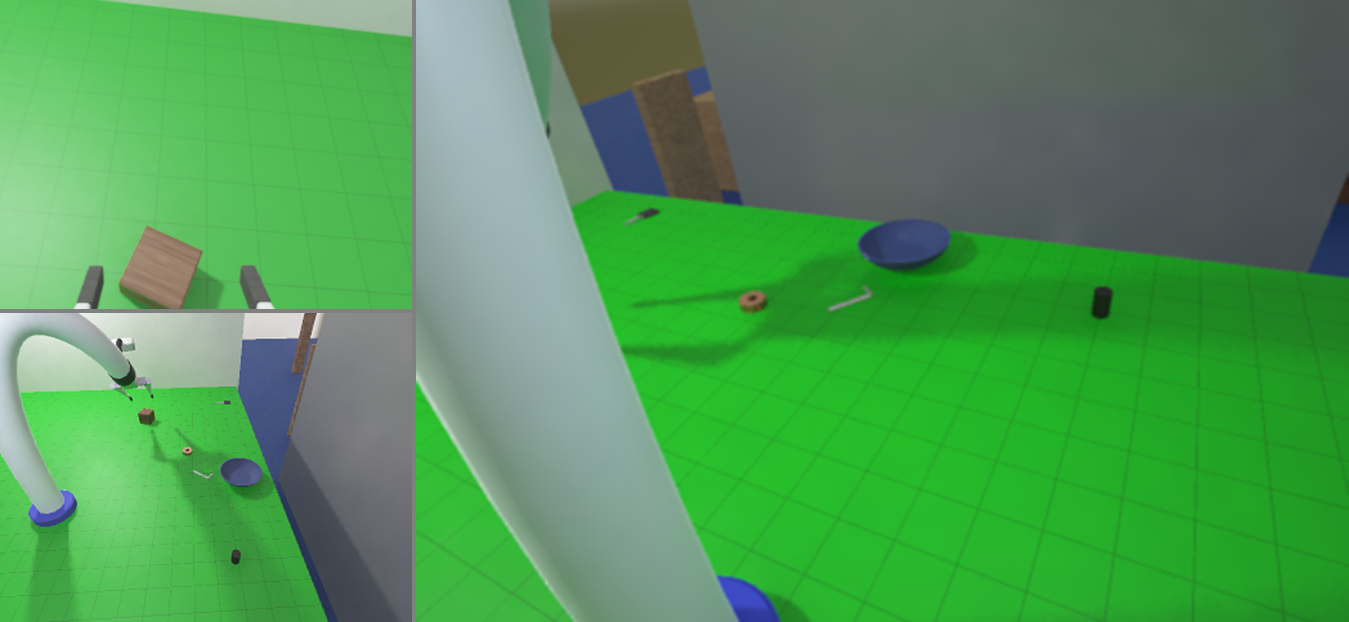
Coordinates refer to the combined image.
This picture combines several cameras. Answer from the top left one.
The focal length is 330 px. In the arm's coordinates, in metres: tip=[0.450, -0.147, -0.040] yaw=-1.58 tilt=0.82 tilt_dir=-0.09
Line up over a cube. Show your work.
Cube: pixel (160, 272)
Where the gripper would land if lowered straight down: (161, 291)
Offset right in the image ≈ -0.001 m
Offset up in the image ≈ 0.012 m
Image right, in the arm's axes = (cos(yaw), sin(yaw)) = (cos(-1.58), sin(-1.58)) = (-0.009, -1.000)
Image up, in the arm's axes = (-sin(yaw), cos(yaw)) = (1.000, -0.009)
Move = offset right · image right + offset up · image up = -0.001 · (-0.009, -1.000) + 0.012 · (1.000, -0.009) = (0.012, 0.001) m
Target = tip + move = (0.450, -0.147) + (0.012, 0.001) = (0.462, -0.146) m
Length of the move = √(0.012² + 0.001²) = 0.012 m
Lined up before the move (within 0.02 m)? 0.012 < 0.02, so yes
